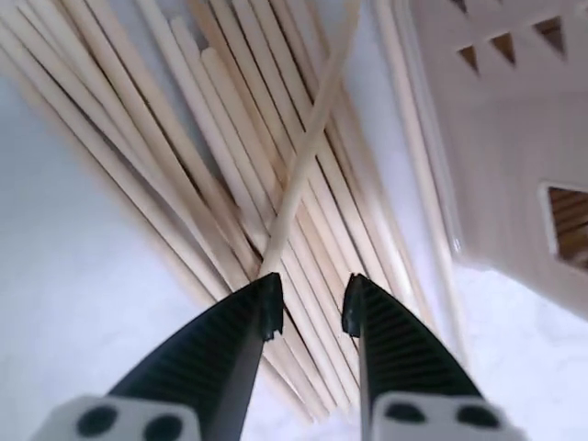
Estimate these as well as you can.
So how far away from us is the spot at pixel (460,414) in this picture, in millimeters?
About 74mm.
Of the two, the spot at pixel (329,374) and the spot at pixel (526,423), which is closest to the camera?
The spot at pixel (329,374).
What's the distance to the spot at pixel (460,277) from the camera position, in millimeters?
About 173mm.
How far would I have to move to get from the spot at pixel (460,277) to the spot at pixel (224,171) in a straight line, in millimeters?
About 106mm.
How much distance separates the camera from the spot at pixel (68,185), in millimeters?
About 142mm.
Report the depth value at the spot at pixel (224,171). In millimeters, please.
About 145mm.
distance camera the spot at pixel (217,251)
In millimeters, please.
About 150mm.
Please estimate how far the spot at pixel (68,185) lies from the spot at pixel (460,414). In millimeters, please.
About 136mm.
